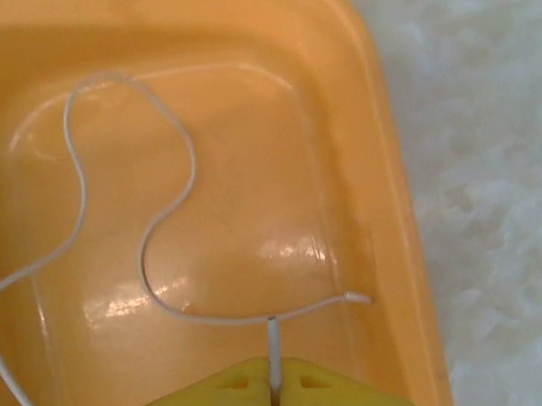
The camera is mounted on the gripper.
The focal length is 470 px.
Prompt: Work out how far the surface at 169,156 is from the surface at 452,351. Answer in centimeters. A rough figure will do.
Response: 15

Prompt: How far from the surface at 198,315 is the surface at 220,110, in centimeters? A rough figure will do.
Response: 9

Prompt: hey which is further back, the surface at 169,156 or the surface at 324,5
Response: surface at 169,156

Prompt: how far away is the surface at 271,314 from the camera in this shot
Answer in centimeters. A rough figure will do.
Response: 20

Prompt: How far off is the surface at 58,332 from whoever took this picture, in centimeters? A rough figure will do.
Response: 20

